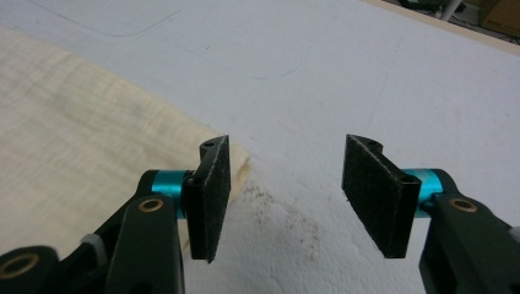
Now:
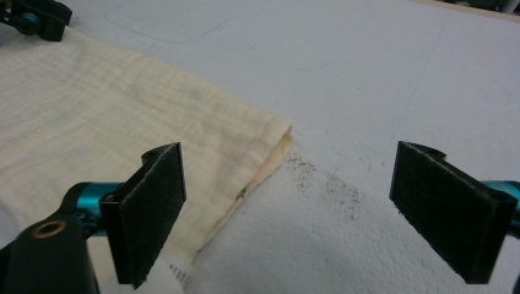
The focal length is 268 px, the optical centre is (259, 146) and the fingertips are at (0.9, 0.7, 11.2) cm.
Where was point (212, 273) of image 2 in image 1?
out of view
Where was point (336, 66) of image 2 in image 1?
[298, 76]
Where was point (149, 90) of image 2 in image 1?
[78, 101]
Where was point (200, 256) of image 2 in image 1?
out of view
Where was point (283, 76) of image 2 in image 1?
[241, 86]
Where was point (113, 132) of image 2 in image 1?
[29, 158]
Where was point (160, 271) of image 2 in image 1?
out of view
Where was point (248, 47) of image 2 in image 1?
[201, 48]
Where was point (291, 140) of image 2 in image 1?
[248, 168]
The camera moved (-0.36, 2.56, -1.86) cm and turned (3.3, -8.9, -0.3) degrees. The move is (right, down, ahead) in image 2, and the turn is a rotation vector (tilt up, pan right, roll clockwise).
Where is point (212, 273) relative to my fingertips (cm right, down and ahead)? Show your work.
In image 1: out of view, so can't triangulate
Depth by eye ≈ 12.7 cm
Right of the camera = (x − centre x) × depth ÷ focal length = (212 − 259) × 12.7 ÷ 268 = -2.2 cm
Down from the camera = (y − centre y) × depth ÷ focal length = (273 − 146) × 12.7 ÷ 268 = 6.0 cm
From the fingertips = (right, down, depth) − fingertips = (-2.2, 6.0, 12.7) − (0.9, 0.7, 11.2) = (-3.1, 5.3, 1.5) cm
Between the fingers? no
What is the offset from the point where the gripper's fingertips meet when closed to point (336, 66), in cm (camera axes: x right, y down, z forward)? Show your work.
In image 1: (298, 76)
Lens distortion: small
Without the rotation = (298, 76) rotated by (-3.3, 8.9, 0.3) degrees = (341, 90)
Shift in y = 90 − 66 = 24 px
Pixels from centre = 90 − 146 = -56 px
Depth = (focal length × move down − pixels from centre × move ahead) ÷ shift = (268 × 2.56 − (-56) × (-1.86)) ÷ 24 = (686.08 − 104.16) ÷ 24 = 581.92 ÷ 24 = 24.2 cm
Right of the camera = (x − centre x) × depth ÷ focal length = (336 − 259) × 24.2 ÷ 268 = 7.0 cm
Down from the camera = (y − centre y) × depth ÷ focal length = (66 − 146) × 24.2 ÷ 268 = -7.2 cm
From the fingertips = (right, down, depth) − fingertips = (7.0, -7.2, 24.2) − (0.9, 0.7, 11.2) = (6.1, -7.9, 13.0) cm
Between the fingers? no
